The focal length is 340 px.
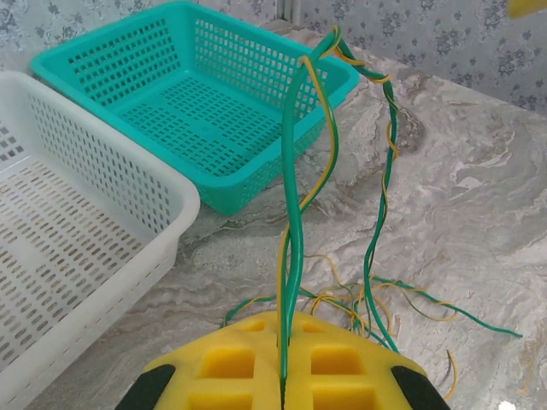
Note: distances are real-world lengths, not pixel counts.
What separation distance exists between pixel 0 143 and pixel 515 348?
2.043 ft

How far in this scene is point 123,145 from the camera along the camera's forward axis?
32.3 cm

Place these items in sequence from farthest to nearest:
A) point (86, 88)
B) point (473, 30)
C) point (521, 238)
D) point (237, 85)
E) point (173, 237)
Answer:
1. point (473, 30)
2. point (237, 85)
3. point (86, 88)
4. point (521, 238)
5. point (173, 237)

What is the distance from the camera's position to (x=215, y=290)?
1.134ft

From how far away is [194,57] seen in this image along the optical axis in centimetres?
57.3

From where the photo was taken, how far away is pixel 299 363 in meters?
0.065

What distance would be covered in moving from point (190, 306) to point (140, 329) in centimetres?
5.0

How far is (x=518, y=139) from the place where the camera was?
0.503m

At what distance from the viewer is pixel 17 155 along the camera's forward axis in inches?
17.09

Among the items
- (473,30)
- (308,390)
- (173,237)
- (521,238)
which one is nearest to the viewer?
(308,390)

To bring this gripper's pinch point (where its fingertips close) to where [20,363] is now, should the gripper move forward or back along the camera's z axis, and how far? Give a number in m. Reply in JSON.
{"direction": "forward", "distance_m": 0.110}

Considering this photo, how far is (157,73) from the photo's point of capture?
55.1 centimetres

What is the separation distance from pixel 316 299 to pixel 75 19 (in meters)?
0.477

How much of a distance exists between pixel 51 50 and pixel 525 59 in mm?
731

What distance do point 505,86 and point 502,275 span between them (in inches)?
16.59

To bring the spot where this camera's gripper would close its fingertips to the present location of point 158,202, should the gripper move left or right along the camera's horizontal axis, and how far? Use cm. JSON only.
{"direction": "left", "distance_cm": 11.9}

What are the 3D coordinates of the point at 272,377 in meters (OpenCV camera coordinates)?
(-0.001, 0.031, 0.060)

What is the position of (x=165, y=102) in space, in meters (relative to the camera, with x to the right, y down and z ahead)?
(-0.179, -0.164, 0.533)

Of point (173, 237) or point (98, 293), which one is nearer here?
point (98, 293)

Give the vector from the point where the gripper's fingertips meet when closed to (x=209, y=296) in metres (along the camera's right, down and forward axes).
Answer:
(-0.070, 0.058, 0.249)

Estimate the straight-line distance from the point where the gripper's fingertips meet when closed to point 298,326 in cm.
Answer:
1.3

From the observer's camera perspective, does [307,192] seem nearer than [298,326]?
No

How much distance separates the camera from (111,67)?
19.31 inches

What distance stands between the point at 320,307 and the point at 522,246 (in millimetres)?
253

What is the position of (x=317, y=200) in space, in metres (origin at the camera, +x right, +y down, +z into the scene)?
(0.050, -0.007, 0.423)

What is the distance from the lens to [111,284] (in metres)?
0.237

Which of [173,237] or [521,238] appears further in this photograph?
[521,238]
